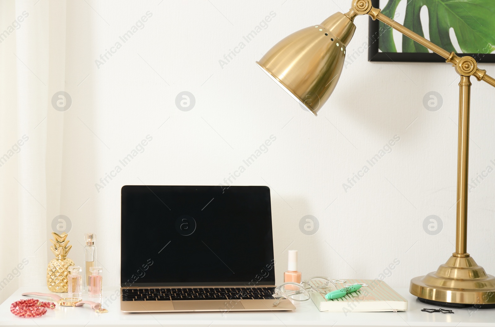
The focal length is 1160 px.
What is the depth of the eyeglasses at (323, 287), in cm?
209.1
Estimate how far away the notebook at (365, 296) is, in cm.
201.2
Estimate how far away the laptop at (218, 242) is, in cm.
213.0
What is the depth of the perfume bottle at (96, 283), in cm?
207.1
